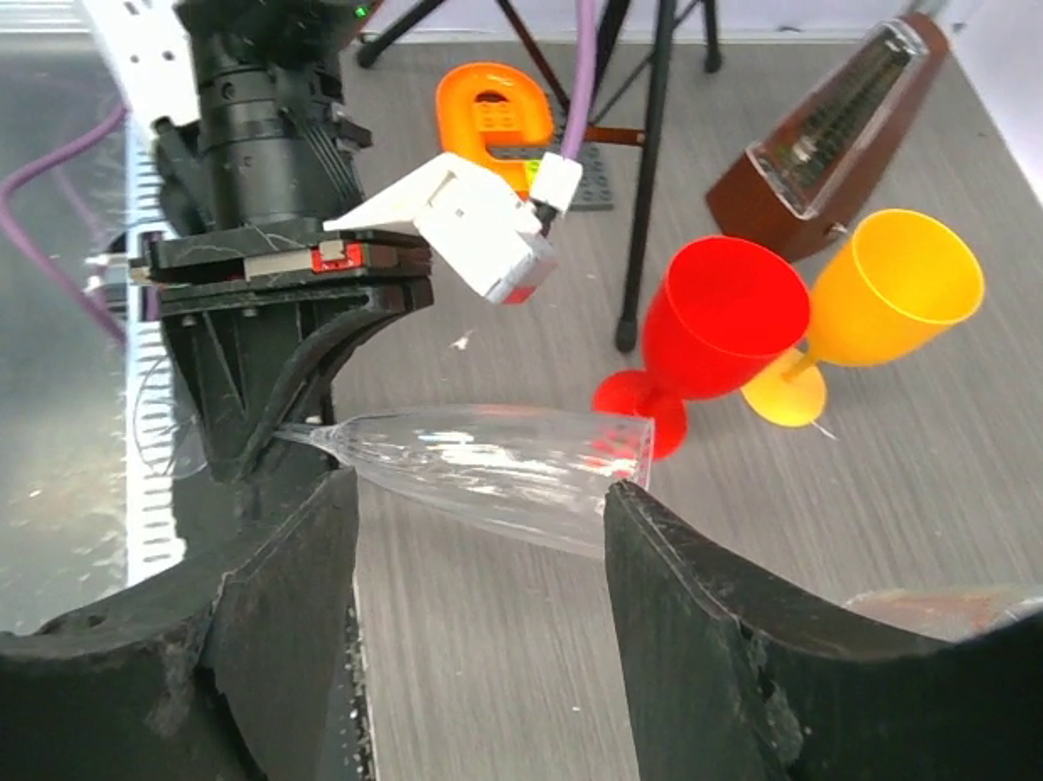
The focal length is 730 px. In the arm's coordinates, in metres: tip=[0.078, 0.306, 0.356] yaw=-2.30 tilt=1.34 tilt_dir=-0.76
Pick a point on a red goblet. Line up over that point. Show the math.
Red goblet: at (725, 318)
Spot straight below the gripper: (408, 673)
Gap right in the picture ≈ 0.186 m
Gap up in the picture ≈ 0.208 m
Picture right, in the arm's axes = (cos(yaw), sin(yaw)) = (cos(-2.30), sin(-2.30)) = (-0.666, -0.746)
Picture up, in the arm's axes = (-sin(yaw), cos(yaw)) = (0.746, -0.666)
Move = gap right × picture right + gap up × picture up = 0.186 × (-0.666, -0.746) + 0.208 × (0.746, -0.666) = (0.031, -0.277) m
Goal = tip + move = (0.078, 0.306) + (0.031, -0.277) = (0.109, 0.029) m
Distance to move = √(0.031² + (-0.277)²) = 0.279 m
Lined up to begin with (within 0.02 m)? 0.279 ≥ 0.02, so no
